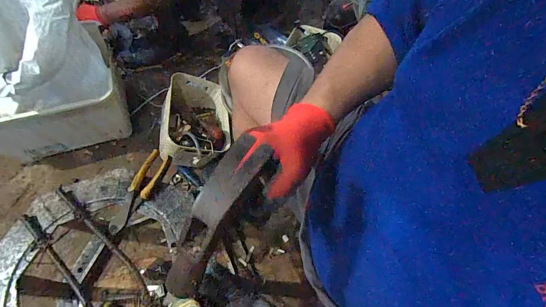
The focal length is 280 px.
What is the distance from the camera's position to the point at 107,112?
0.90 metres

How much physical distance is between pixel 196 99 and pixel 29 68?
0.46 m

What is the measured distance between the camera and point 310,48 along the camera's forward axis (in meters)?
1.13

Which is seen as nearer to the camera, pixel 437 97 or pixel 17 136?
pixel 437 97

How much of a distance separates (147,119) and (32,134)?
1.080 feet

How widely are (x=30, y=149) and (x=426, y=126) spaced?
109.3cm

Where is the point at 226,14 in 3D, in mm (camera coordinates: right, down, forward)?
(-192, -577, 1176)

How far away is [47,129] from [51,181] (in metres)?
0.19

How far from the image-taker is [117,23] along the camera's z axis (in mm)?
1059

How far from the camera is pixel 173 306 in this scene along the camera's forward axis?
12.15 inches

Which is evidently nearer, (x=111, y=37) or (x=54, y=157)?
(x=54, y=157)

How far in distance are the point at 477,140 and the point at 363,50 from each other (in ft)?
0.58

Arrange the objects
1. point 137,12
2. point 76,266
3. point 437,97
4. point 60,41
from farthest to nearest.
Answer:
point 137,12
point 76,266
point 60,41
point 437,97

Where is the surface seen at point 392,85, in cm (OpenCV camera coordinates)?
(15.2, -8.7, 36.3)

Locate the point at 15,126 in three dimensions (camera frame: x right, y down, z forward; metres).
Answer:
(-0.721, -0.077, 0.793)

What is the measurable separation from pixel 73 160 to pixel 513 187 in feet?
3.71

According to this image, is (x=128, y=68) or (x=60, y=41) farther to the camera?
(x=128, y=68)

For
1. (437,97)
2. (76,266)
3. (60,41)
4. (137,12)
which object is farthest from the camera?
(137,12)

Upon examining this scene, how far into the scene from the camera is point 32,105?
0.71m

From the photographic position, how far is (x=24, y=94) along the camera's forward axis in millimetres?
677

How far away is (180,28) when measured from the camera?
45.31 inches

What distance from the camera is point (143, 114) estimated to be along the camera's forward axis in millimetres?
1032

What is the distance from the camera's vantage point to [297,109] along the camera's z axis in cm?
35.3
